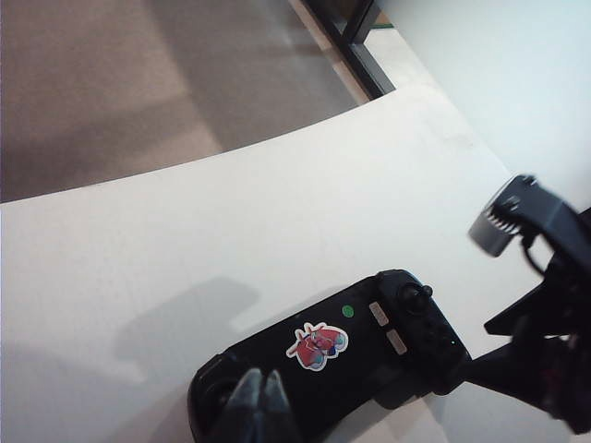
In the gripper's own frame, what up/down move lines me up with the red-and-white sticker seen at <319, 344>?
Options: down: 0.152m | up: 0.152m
down: 0.152m

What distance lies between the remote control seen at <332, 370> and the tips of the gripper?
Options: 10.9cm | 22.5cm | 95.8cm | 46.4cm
22.5cm

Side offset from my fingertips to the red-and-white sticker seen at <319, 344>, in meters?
right: 0.019m

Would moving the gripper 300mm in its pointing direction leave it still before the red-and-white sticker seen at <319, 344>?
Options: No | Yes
No

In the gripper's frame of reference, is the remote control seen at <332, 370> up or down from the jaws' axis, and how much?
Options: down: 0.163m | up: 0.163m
down: 0.163m

